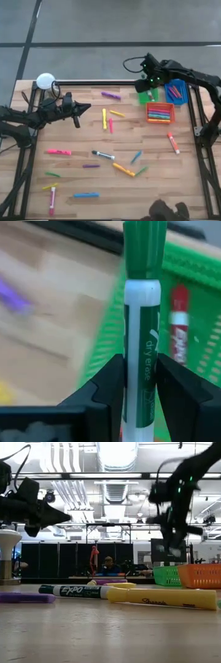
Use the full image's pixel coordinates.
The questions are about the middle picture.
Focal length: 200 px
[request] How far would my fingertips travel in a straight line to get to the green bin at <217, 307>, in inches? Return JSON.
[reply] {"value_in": 5.2}
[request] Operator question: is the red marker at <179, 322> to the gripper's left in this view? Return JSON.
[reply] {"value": false}
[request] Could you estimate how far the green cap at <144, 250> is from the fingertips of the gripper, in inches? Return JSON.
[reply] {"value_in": 2.3}
